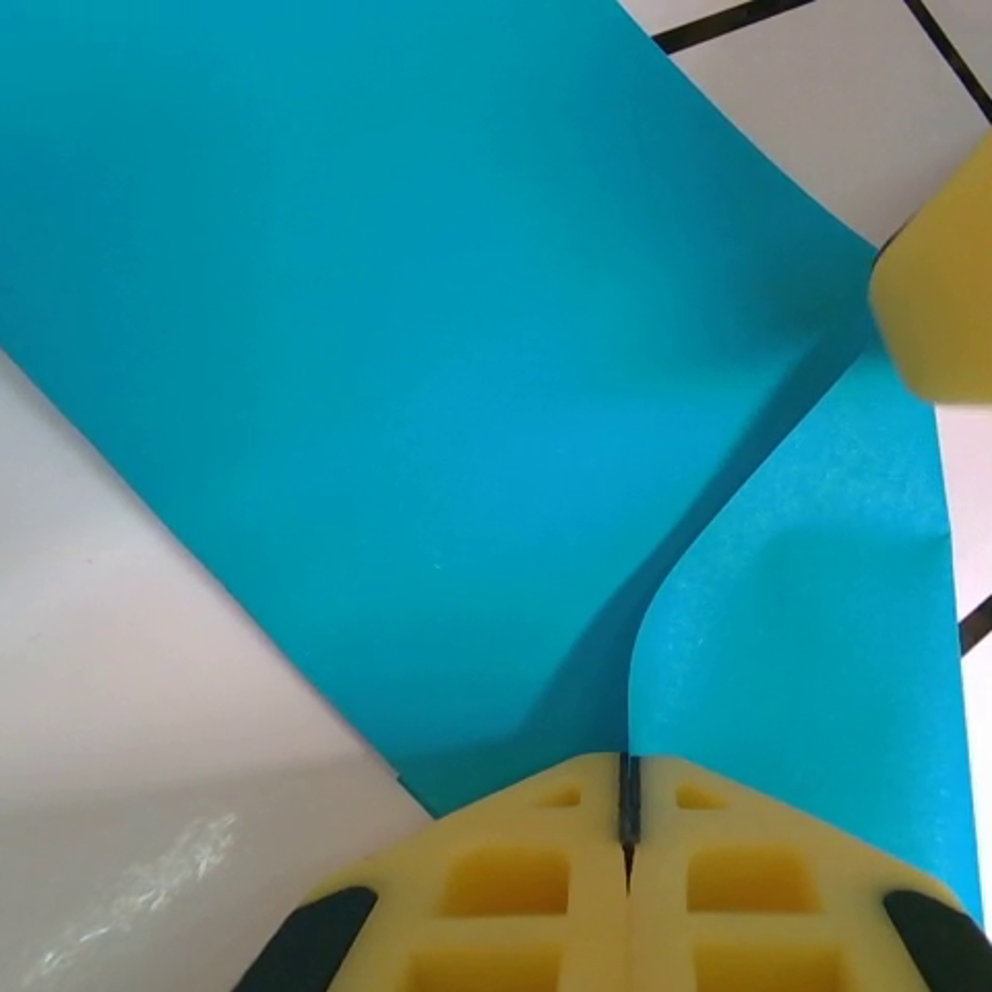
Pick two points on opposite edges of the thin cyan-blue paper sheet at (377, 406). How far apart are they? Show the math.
Physical size ≈ 9.3 cm
Opposite edges: (58, 406), (813, 406)
Size in pixels = 813 - 58 = 755 px
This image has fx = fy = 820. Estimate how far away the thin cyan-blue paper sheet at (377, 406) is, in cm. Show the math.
Distance from the camera = focal length * physical size / size in pixels = 820 * 9.3 / 755 = 10.1 cm
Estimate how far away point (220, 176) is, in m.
0.102
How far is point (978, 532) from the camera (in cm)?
12.2
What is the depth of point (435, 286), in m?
0.106
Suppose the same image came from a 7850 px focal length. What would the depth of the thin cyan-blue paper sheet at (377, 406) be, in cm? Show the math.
Distance from the camera = focal length * physical size / size in pixels = 7850 * 9.3 / 755 = 96.7 cm
